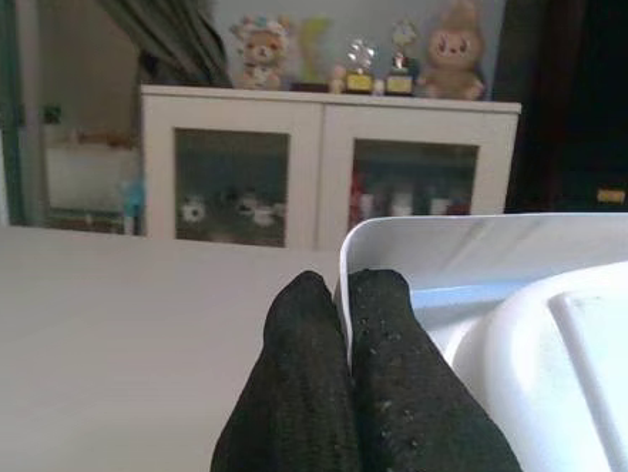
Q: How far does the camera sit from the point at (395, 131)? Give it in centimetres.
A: 105 cm
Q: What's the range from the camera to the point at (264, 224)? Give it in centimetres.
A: 115 cm
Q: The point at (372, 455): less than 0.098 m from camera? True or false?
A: true
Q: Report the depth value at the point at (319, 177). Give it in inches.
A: 42 in
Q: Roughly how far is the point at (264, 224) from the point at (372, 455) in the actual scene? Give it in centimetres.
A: 110 cm
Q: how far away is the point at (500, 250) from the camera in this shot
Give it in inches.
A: 5 in
